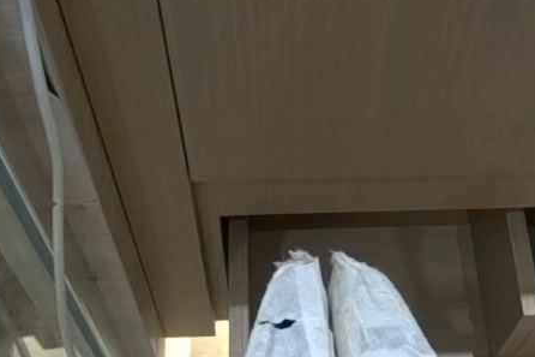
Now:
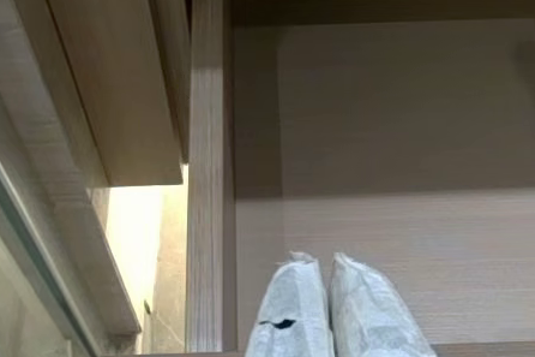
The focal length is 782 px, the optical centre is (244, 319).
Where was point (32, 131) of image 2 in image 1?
[129, 329]
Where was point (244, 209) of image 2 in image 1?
out of view
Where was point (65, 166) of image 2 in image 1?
[145, 343]
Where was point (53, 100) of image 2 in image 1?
[144, 314]
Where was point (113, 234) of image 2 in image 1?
out of view
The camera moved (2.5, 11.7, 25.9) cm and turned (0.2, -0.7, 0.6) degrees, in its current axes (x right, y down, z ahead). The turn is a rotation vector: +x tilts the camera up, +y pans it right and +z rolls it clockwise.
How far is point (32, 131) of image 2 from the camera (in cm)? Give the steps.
In image 1: (129, 329)
Lens distortion: small
With the camera's turn undone = (129, 329) rotated by (-0.2, 0.7, -0.6) degrees = (139, 333)
Disparity in y = 333 - 131 = 202 px
Pixels from centre = 333 - 319 = 14 px
Depth = (focal length · move down - pixels from centre · move ahead) / disparity = (782 · 11.7 - 14 · 25.9) / 202 = (9149.4 - 362.6) / 202 = 8786.8 / 202 = 43.5 cm
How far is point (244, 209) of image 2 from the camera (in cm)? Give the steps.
In image 1: out of view, so can't triangulate
Estimated depth ≈ 49.6 cm
